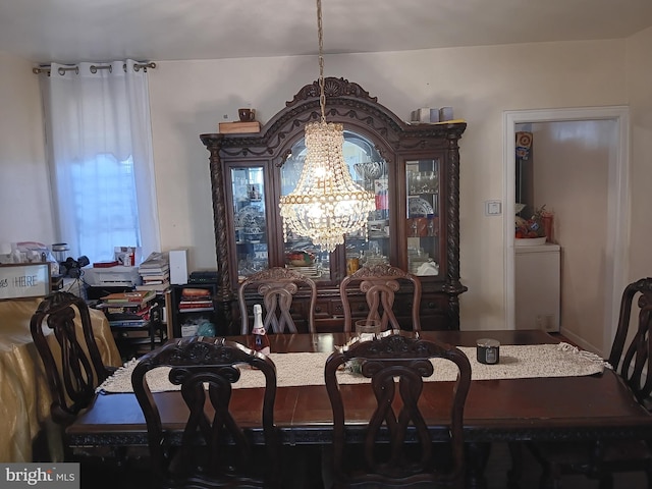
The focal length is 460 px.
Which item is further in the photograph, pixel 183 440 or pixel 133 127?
pixel 133 127

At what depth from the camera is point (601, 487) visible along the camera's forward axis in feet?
6.06

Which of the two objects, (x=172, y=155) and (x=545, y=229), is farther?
(x=545, y=229)

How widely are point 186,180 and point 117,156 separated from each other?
522 mm

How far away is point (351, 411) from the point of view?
1.56 m

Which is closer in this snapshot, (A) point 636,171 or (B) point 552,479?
(B) point 552,479

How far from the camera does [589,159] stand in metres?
3.72

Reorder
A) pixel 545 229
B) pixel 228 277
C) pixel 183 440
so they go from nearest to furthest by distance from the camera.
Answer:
pixel 183 440 < pixel 228 277 < pixel 545 229

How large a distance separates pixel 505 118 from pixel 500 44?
52cm

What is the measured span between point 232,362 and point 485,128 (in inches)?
108

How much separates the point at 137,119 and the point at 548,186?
3.67 m

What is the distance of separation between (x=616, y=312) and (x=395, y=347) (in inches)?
114

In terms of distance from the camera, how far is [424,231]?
3156 millimetres

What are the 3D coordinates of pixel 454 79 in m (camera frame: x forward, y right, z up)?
(3.32, 0.94, 1.19)

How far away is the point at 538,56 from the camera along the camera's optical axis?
3273mm

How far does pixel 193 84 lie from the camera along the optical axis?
3.37m

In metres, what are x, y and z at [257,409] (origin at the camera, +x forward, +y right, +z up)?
(1.60, -0.24, -0.58)

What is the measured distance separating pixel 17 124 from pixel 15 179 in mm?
382

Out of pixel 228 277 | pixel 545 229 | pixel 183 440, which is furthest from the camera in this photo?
pixel 545 229

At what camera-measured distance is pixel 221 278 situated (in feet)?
10.1

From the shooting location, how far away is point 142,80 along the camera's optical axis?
3.33 m

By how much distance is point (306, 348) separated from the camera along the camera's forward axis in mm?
2219

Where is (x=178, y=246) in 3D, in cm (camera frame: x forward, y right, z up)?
(349, -112, -1)
